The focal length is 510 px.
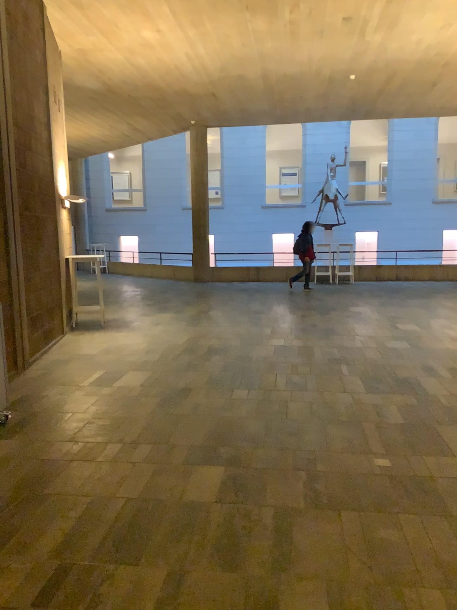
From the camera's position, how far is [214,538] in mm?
2543

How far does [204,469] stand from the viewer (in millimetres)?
3297

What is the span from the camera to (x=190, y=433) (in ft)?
12.7

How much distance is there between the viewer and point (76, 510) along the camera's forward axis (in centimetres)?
282

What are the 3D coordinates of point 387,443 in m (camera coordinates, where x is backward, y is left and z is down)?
(-3.65, -1.16, 1.05)

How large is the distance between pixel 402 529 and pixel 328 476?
24.8 inches

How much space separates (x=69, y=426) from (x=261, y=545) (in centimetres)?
211

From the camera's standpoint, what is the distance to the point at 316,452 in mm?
3518

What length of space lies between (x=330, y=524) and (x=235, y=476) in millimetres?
737

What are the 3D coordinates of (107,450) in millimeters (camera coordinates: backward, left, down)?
(-3586, 855, 1078)

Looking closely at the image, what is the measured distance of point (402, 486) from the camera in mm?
3045

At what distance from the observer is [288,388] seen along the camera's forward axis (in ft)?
16.2

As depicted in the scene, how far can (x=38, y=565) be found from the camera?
2.37m

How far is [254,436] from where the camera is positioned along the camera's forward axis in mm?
3830

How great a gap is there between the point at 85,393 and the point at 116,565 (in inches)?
104

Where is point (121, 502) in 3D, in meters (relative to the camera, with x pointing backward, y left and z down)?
(-2.89, 0.61, 1.17)
